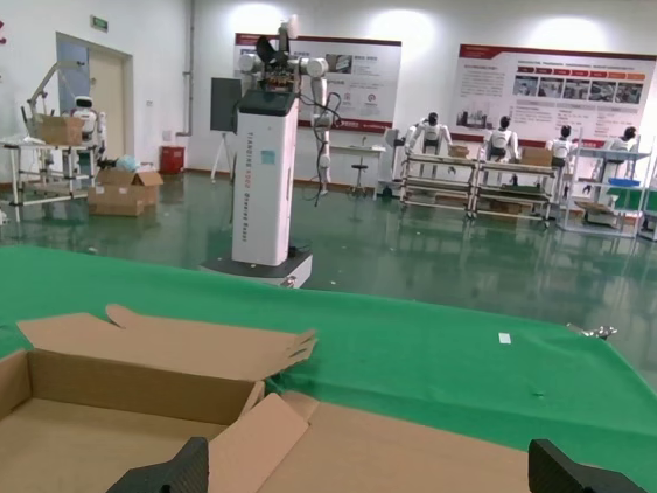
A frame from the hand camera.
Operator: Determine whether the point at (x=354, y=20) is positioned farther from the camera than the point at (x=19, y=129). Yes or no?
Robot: Yes.
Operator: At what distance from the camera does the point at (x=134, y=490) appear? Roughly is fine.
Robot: 0.1 metres.
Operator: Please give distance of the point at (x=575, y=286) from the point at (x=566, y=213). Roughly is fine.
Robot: 2.6 metres.
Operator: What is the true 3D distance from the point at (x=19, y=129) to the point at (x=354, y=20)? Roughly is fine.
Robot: 4.5 metres.
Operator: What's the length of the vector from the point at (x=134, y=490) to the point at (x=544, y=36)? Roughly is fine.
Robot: 7.3 metres.
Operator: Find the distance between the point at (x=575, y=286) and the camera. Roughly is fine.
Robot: 3.6 metres.
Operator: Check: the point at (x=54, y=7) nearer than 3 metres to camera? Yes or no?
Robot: No.
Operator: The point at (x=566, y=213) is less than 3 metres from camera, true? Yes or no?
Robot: No.
